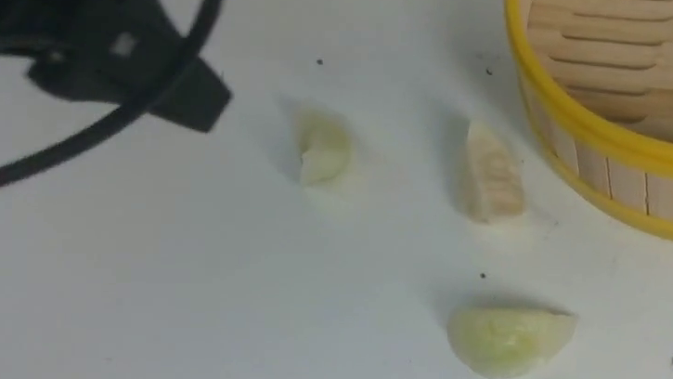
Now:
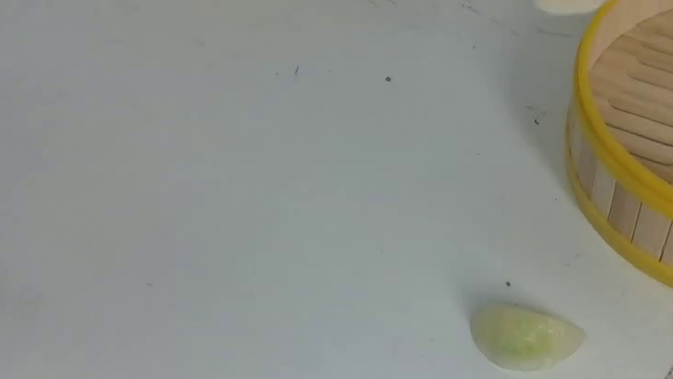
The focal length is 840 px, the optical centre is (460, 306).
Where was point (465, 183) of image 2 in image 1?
[420, 164]
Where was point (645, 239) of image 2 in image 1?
[624, 194]
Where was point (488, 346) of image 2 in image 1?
[469, 356]
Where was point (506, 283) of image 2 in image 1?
[481, 275]
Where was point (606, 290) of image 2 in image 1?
[595, 258]
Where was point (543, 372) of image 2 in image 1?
[536, 372]
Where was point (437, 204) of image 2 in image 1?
[393, 197]
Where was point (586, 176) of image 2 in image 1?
[545, 130]
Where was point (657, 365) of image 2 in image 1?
[666, 338]
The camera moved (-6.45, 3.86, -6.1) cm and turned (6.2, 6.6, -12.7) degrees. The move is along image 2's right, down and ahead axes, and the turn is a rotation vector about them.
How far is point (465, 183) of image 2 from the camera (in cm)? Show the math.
Same point in image 1: (420, 164)
Lens distortion: small
Without the rotation = (420, 164) rotated by (-6.2, -6.6, 12.7) degrees = (346, 239)
Disparity in x = 346 − 465 = -119 px
Pixels from centre = 346 − 460 = -114 px
Depth = (focal length × move right − pixels from centre × move ahead) / disparity = (840 × (-6.45) − (-114) × (-6.1)) / (-119) = (-5418 − 695.4) / (-119) = -6113.4 / (-119) = 51.4 cm
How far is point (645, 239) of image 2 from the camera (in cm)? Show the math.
Same point in image 1: (624, 194)
Lens distortion: small
Without the rotation = (624, 194) rotated by (-6.2, -6.6, 12.7) degrees = (535, 313)
Disparity in x = 535 − 645 = -110 px
Pixels from centre = 535 − 460 = 75 px
Depth = (focal length × move right − pixels from centre × move ahead) / disparity = (840 × (-6.45) − 75 × (-6.1)) / (-110) = (-5418 − (-457.5)) / (-110) = -4960.5 / (-110) = 45.1 cm
